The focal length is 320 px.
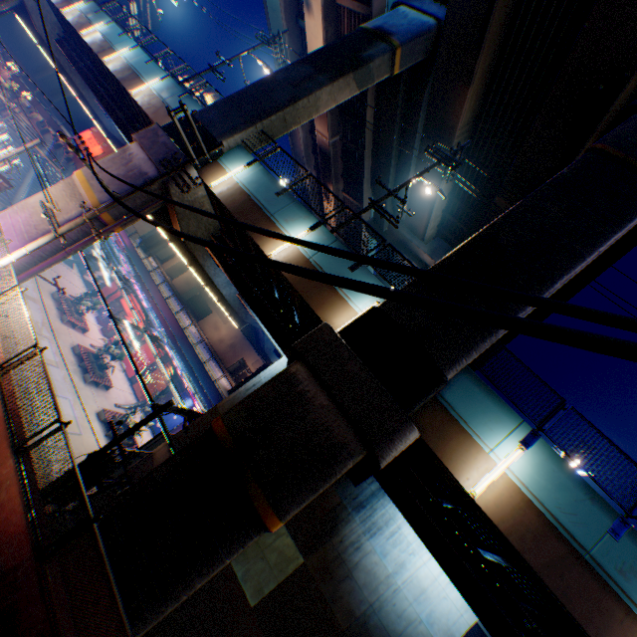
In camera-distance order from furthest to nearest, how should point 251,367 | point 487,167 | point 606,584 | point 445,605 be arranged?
point 251,367
point 487,167
point 445,605
point 606,584

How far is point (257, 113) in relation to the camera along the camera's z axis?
601 inches

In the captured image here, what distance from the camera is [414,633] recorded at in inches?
541

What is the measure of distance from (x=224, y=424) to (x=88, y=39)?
2924cm

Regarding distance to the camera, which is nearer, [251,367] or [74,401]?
[74,401]

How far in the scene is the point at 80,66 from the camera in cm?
2755

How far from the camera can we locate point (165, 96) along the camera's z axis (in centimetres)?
1794

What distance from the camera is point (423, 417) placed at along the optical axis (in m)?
9.21

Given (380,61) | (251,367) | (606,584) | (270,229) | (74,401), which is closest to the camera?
(606,584)

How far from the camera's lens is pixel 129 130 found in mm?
22812

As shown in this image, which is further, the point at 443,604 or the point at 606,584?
the point at 443,604

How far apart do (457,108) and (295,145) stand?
2187 cm

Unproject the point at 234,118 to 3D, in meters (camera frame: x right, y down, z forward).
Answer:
(-4.03, -9.56, 15.26)

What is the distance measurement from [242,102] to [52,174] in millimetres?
37295

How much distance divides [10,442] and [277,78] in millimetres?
18470

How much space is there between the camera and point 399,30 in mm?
17172

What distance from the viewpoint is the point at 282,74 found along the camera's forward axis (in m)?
16.5

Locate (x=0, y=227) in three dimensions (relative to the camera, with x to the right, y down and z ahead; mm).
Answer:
(-10959, -3139, 10977)

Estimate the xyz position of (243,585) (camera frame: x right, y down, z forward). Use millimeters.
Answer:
(-3552, 12632, 15055)

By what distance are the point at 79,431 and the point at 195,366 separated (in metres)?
12.4

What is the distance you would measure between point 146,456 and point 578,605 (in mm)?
18989

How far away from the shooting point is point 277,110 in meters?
15.4

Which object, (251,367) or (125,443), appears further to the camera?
(251,367)
